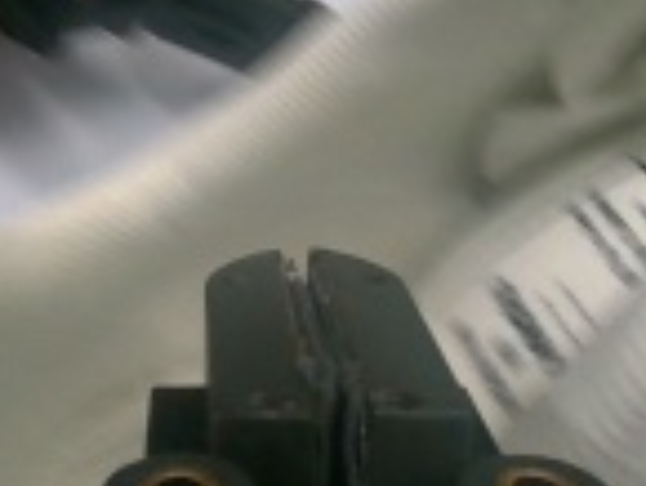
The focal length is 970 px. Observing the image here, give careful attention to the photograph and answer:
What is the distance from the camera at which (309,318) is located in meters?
0.10

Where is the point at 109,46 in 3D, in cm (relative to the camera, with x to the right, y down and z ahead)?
(-6.3, -5.7, 27.9)

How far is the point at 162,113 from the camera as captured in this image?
10.17 inches

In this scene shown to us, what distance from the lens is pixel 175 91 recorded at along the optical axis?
0.26 metres

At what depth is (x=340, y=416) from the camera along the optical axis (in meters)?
0.08

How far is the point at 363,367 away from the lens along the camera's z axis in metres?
0.09

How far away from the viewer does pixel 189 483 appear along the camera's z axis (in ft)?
0.24

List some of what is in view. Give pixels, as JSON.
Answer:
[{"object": "blurred sneaker collar", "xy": [162, 256]}]

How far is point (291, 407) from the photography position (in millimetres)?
80

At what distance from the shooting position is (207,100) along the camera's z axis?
25.8cm
